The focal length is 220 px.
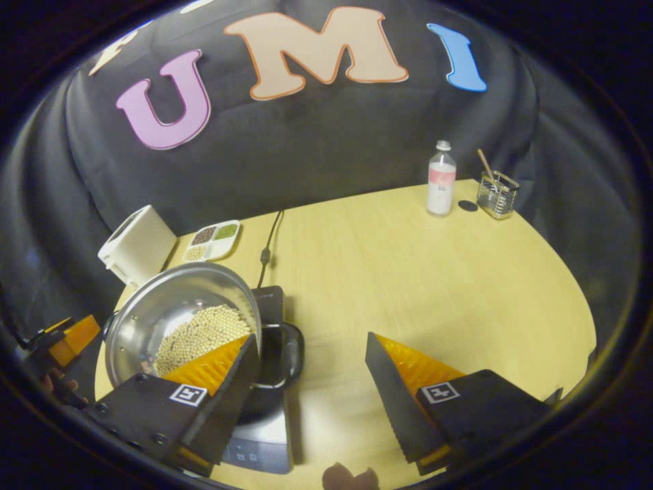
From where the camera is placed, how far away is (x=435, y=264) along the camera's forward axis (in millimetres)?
351

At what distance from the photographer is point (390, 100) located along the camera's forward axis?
0.392m

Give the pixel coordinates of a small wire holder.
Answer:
[496,194]

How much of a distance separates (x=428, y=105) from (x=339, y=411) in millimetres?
700

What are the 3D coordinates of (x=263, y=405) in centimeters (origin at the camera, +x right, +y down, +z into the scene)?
(-6.1, 18.6, 15.9)

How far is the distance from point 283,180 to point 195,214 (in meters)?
0.267

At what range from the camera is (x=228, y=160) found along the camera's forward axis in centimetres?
44.3

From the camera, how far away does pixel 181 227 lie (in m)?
0.535

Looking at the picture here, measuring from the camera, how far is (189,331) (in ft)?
0.766

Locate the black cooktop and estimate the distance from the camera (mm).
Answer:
[267,299], 274 mm

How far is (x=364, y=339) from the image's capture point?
265 mm

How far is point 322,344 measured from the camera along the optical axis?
0.269m

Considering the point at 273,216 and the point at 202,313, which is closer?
the point at 202,313

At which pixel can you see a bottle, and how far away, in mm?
(441, 178), 407 mm

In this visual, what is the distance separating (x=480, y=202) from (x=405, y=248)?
0.306 metres

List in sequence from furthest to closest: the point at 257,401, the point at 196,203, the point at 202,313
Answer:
1. the point at 196,203
2. the point at 202,313
3. the point at 257,401

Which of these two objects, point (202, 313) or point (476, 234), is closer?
point (202, 313)

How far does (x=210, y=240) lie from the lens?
487 millimetres

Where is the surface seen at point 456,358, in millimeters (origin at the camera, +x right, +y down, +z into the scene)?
(173, 163, 210)

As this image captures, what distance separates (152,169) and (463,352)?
749 mm
